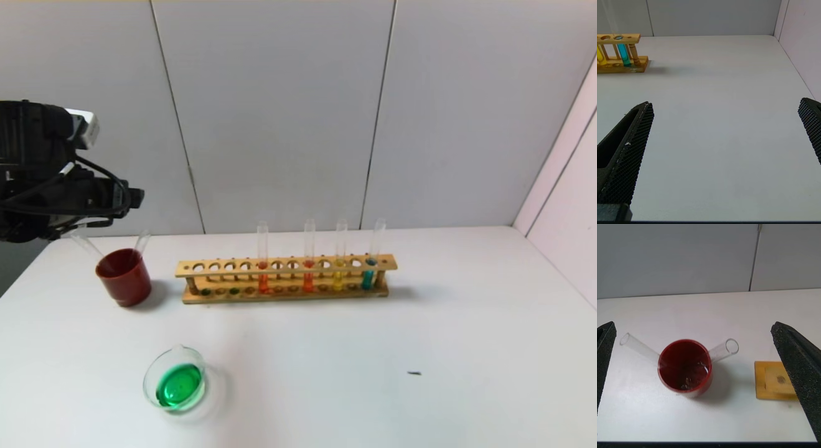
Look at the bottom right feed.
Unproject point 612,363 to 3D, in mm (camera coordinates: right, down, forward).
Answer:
(-208, 60, 404)

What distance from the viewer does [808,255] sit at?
1.171 feet

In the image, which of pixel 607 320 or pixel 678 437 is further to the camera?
pixel 607 320

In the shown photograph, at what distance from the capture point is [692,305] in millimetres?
449

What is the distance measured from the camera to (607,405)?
369 millimetres

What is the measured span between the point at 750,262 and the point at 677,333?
0.195m

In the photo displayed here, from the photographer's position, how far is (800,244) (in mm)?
335

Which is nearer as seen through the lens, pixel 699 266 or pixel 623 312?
pixel 699 266

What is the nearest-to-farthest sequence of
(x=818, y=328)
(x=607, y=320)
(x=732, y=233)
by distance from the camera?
(x=732, y=233) → (x=818, y=328) → (x=607, y=320)

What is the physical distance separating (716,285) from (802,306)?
0.176m

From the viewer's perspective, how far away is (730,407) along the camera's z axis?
1.176 ft

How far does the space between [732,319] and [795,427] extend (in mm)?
218

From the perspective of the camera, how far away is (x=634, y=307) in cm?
45.9

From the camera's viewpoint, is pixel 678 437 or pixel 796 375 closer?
pixel 796 375

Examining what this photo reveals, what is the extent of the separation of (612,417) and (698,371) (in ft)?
0.609

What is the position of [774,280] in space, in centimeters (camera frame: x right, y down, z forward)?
(12.6, -11.0, 41.6)

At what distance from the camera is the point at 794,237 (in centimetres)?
32.2

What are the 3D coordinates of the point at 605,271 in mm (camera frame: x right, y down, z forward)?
(-212, -132, 383)

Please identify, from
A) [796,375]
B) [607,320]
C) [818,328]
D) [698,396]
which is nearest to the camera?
[796,375]

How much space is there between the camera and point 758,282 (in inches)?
16.67

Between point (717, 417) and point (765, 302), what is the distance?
0.813 feet

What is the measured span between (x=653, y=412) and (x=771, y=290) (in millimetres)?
344

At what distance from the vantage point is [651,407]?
1.196 ft
